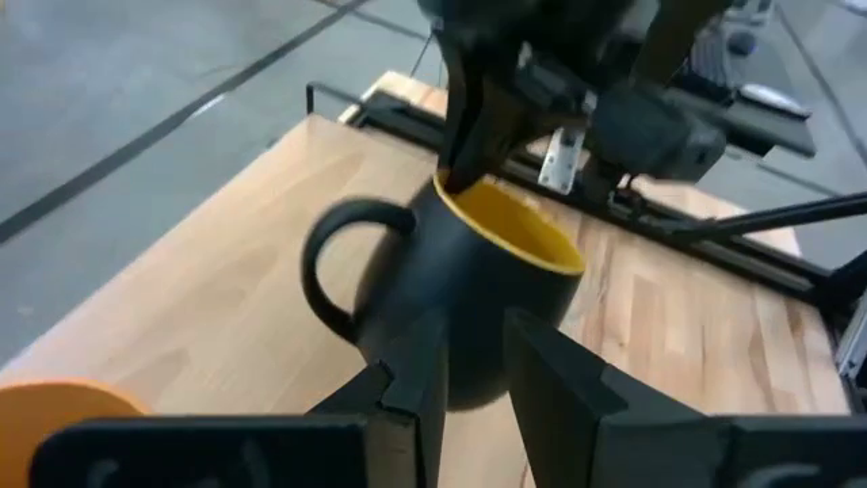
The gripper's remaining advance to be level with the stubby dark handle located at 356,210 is 0.091 m.
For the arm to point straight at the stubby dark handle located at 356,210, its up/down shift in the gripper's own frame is 0.005 m up.
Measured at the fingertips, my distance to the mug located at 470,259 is 0.075 m.
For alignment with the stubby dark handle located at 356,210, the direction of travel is left.
